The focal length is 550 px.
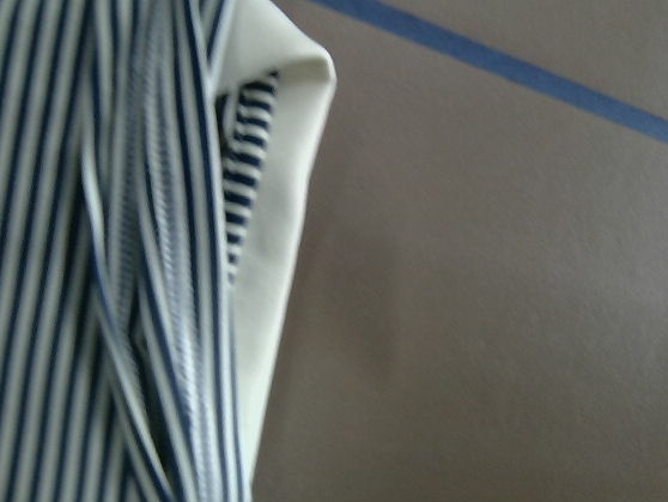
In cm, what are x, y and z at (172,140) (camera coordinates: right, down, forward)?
(-5.3, -3.6, 18.4)

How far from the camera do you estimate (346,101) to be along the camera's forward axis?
217 millimetres

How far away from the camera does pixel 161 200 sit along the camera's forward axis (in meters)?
0.183

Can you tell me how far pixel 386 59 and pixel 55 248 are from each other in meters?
0.140

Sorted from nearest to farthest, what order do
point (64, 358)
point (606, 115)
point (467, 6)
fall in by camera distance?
point (64, 358)
point (467, 6)
point (606, 115)

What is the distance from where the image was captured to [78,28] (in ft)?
0.588

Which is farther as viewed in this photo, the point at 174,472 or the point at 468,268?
the point at 468,268

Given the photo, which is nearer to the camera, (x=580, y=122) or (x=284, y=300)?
(x=284, y=300)

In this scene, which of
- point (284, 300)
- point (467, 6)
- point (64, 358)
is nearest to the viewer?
point (64, 358)

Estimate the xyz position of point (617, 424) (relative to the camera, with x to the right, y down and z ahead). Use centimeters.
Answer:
(13.2, 8.1, 25.5)

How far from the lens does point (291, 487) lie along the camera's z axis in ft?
0.702

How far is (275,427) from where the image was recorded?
0.696 ft

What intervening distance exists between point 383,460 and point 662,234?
169mm

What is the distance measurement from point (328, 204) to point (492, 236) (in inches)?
2.94

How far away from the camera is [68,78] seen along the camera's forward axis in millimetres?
179

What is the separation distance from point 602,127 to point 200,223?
0.185 meters

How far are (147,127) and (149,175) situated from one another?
1.6cm

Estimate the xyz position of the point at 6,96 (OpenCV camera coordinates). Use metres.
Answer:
(-0.103, -0.049, 0.175)

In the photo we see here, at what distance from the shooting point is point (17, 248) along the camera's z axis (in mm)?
176

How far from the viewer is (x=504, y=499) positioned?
24.0 centimetres

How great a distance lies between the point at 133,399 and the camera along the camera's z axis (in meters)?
0.182

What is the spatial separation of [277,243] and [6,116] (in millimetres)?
95

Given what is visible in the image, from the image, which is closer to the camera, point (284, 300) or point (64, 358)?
point (64, 358)
